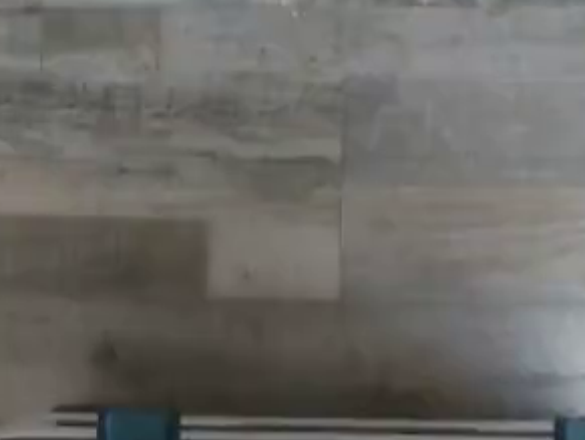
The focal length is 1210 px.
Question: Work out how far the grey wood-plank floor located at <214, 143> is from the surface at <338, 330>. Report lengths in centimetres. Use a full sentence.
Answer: The distance of the grey wood-plank floor located at <214, 143> from the surface at <338, 330> is about 18.0cm.

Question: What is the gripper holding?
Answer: Nothing visible.

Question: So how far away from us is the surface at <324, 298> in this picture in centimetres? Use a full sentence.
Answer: The z-distance from the camera to the surface at <324, 298> is 96.9cm.

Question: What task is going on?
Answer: No clear task can be seen, as the view shows mostly bare wood-look planks.

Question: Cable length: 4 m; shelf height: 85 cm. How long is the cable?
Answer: The cable is 4 m long.

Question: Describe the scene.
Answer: The view shows a surface of wood-look planks in mixed grey and brown tones, with a soft bright patch at the lower right. Along the bottom edge are thin pale horizontal bars and two dark teal parts, which are only partly in view. The image is somewhat blurry.

